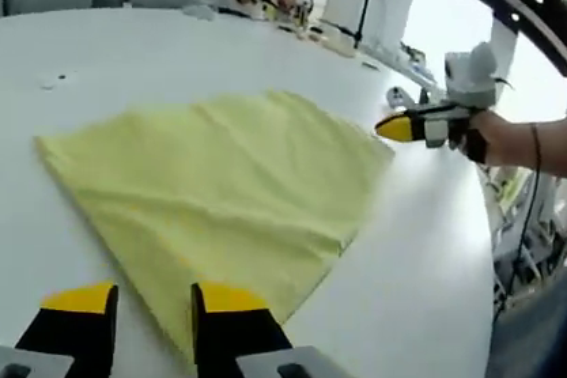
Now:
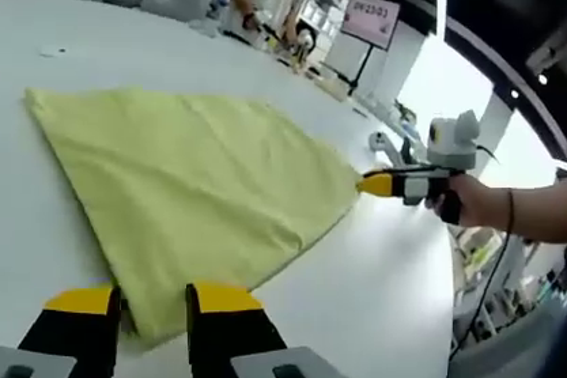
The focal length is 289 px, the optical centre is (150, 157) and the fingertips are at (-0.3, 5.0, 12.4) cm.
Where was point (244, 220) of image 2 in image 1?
[283, 241]
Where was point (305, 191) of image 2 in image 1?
[335, 183]
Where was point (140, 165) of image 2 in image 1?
[170, 203]
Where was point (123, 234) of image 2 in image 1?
[165, 287]
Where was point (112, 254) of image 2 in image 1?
[156, 310]
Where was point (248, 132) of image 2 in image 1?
[269, 129]
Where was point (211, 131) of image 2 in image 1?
[231, 137]
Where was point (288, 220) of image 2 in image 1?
[324, 225]
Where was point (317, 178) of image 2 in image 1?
[345, 164]
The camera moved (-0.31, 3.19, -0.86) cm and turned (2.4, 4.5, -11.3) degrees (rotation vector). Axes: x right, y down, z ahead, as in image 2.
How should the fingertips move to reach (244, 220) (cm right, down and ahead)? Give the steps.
Same point in image 1: (283, 241)
Lens distortion: too large to triangulate
Estimated depth ≈ 17.6 cm
Right of the camera ≈ 6.1 cm
Down from the camera ≈ 4.1 cm
Offset = (right, down, depth) - fingertips = (6.1, 4.1, 17.6) - (-0.3, 5.0, 12.4) = (6.4, -0.9, 5.2) cm
If I closed now, would that point be between the fingertips? no
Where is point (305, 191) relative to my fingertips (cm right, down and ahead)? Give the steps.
Same point in image 1: (335, 183)
Lens distortion: too large to triangulate
Estimated depth ≈ 25.3 cm
Right of the camera ≈ 15.2 cm
Down from the camera ≈ 3.3 cm
Offset = (right, down, depth) - fingertips = (15.2, 3.3, 25.3) - (-0.3, 5.0, 12.4) = (15.5, -1.7, 12.9) cm
If I closed now, would that point be between the fingertips? no
